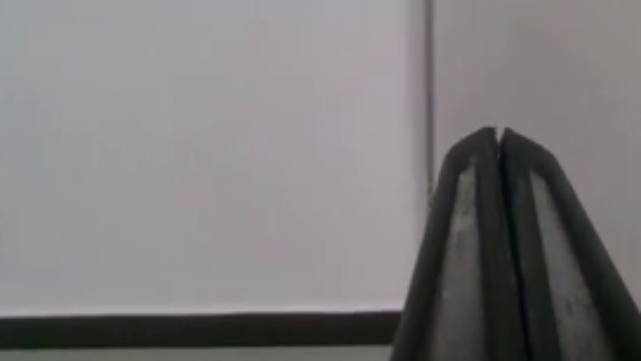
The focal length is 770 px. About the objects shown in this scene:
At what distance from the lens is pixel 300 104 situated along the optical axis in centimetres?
97.7

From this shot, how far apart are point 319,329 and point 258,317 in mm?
99

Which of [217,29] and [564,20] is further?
[217,29]

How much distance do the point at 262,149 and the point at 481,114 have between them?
1.648ft

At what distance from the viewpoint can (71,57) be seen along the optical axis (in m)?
0.96

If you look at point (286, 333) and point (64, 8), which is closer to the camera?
point (64, 8)

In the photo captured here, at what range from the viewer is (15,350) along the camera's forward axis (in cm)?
134.2

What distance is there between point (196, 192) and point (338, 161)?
0.20 meters

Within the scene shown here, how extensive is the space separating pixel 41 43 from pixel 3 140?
16.8cm

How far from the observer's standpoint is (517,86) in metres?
0.55

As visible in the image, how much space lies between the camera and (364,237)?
44.26 inches

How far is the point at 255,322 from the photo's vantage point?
49.40 inches

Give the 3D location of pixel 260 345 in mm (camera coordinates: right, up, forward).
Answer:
(-94, -271, 1294)

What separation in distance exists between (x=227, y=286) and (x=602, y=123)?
2.524 feet

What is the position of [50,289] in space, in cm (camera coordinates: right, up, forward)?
(-40.4, -16.6, 124.7)

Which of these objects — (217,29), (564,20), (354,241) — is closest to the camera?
(564,20)

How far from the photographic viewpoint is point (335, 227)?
3.654 feet

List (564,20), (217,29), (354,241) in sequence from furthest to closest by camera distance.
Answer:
(354,241) > (217,29) > (564,20)

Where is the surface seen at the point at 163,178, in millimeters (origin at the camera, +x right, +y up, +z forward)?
(-204, 3, 1077)

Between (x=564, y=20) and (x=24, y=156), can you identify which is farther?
(x=24, y=156)

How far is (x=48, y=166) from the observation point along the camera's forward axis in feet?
3.54

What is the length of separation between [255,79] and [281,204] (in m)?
0.21

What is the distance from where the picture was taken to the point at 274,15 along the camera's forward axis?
2.941ft
